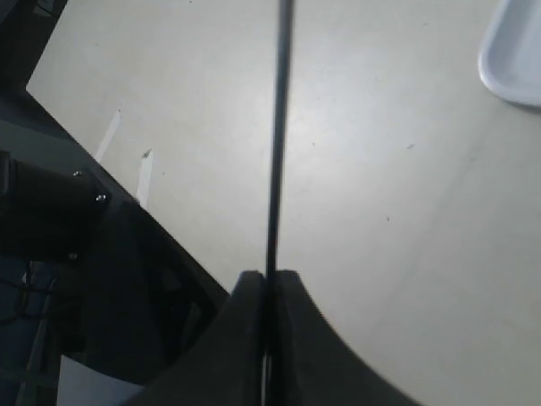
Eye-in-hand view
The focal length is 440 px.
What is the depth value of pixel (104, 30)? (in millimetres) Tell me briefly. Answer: Pixel (104, 30) appears at a camera distance of 648 millimetres.
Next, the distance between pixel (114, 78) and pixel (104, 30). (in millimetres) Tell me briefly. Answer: The 3D distance between pixel (114, 78) and pixel (104, 30) comes to 115 millimetres.
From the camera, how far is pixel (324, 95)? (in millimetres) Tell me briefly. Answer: Looking through the camera, pixel (324, 95) is about 339 millimetres away.
